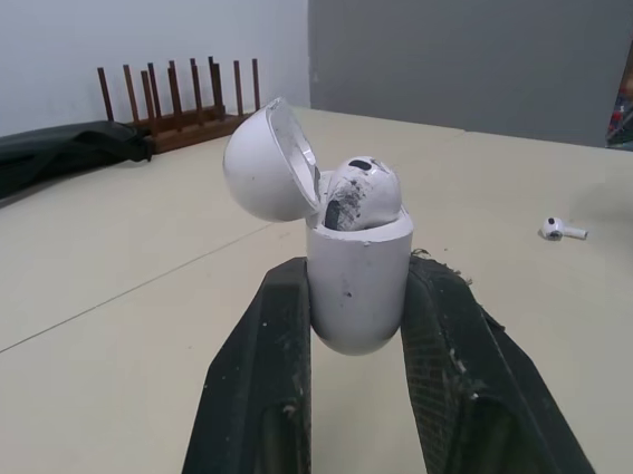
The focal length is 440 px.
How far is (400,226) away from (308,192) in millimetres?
18

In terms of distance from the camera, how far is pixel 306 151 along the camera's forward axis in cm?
8.3

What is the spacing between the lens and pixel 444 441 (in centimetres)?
6.5

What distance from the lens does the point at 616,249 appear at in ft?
0.950

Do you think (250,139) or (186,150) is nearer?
(250,139)

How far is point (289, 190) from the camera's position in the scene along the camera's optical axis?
75 millimetres

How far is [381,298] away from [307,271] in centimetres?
1.5

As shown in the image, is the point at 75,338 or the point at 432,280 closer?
the point at 432,280

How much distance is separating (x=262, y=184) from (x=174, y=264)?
237 millimetres

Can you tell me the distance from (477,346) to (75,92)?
0.646 m

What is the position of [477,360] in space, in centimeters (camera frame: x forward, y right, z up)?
(6.3, 2.3, -1.8)

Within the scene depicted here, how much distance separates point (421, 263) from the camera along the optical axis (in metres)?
0.085

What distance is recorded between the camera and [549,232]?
0.304 m

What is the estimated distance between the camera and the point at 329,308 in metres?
0.082

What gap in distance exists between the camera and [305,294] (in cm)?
7.8

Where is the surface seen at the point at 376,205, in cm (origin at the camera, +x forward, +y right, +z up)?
(7.9, 1.1, 0.6)

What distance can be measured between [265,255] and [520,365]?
0.247 metres

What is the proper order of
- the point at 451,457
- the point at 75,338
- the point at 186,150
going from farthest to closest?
the point at 186,150, the point at 75,338, the point at 451,457

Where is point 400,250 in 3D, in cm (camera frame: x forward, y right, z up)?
(7.8, 1.5, -0.2)

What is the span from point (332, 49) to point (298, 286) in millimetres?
879

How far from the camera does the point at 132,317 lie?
0.245m

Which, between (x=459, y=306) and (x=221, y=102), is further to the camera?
(x=221, y=102)

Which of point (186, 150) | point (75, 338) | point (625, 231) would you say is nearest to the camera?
point (75, 338)
